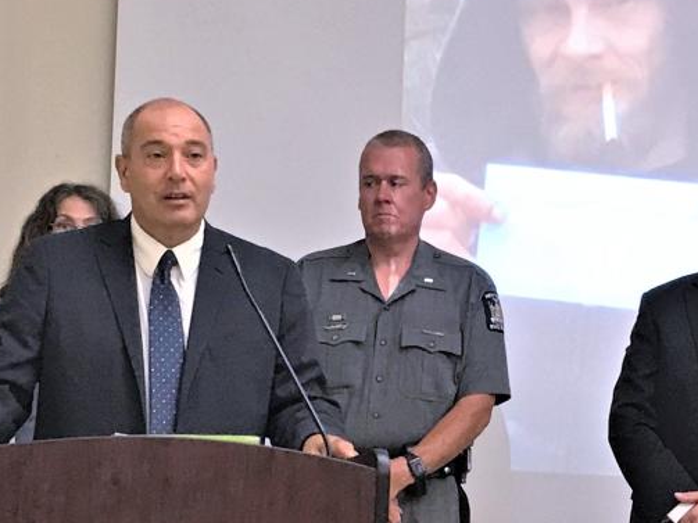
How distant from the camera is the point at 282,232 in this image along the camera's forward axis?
16.0 feet

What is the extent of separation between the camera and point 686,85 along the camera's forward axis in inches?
184

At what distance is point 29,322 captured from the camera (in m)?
2.48

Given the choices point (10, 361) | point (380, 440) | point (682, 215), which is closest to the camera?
point (10, 361)

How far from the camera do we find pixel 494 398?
374 cm

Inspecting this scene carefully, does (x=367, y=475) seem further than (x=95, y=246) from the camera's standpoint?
No

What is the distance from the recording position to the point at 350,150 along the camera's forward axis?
15.9 ft

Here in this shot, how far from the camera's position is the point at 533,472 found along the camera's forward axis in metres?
4.68

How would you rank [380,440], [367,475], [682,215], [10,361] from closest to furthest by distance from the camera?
[367,475] → [10,361] → [380,440] → [682,215]

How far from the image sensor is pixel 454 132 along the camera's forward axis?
15.6 feet

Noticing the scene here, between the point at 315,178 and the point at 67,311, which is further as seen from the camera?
the point at 315,178

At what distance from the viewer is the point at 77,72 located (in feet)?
16.8

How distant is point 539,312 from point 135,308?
7.88ft

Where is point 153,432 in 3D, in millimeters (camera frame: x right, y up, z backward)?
(-332, -290, -2478)

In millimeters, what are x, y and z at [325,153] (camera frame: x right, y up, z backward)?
(-79, 364, -4875)

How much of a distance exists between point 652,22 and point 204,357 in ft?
8.91

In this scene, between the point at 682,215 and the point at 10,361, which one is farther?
the point at 682,215

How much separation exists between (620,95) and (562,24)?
12.0 inches

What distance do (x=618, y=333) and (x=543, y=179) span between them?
1.82ft

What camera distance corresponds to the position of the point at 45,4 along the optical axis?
5.13 metres

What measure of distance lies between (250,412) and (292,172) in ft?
7.99

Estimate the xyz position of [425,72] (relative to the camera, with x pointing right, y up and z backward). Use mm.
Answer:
(254, 629, -4816)

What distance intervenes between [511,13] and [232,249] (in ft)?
8.12
